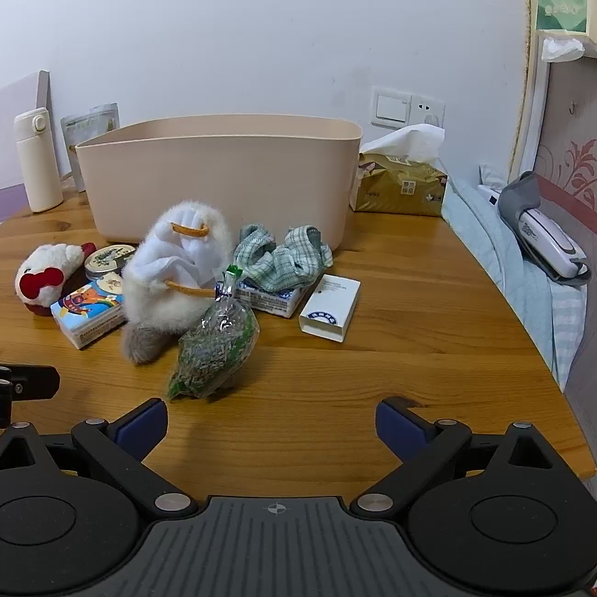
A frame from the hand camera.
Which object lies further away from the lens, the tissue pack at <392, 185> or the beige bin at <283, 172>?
The tissue pack
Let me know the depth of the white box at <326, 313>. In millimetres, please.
239 mm
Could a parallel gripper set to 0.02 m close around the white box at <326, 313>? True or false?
False
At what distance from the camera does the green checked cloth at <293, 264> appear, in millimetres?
238 mm
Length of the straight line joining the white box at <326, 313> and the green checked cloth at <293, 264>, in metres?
0.042 m
